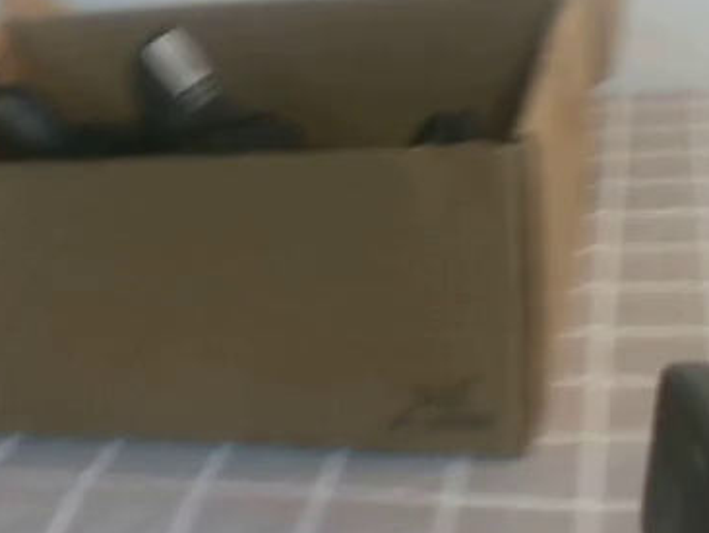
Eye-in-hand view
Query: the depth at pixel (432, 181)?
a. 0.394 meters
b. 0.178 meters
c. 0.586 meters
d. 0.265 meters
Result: a
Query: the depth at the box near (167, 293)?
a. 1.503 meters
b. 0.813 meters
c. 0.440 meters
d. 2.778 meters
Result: c
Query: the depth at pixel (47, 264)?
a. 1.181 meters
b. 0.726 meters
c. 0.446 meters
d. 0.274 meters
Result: c
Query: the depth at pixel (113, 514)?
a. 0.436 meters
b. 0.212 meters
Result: a
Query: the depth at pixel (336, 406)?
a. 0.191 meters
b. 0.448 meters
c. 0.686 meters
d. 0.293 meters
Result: b
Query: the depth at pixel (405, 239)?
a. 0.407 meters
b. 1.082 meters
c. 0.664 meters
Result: a
